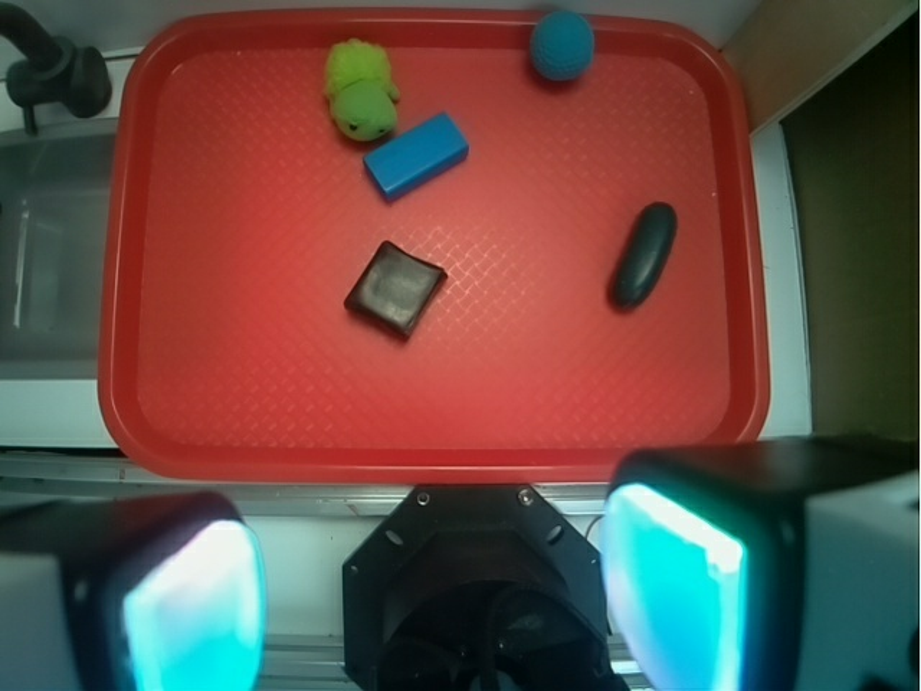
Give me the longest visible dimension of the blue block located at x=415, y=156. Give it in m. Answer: 0.062
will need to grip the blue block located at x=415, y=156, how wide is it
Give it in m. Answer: 0.032
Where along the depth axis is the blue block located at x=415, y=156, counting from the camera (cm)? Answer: 28.5
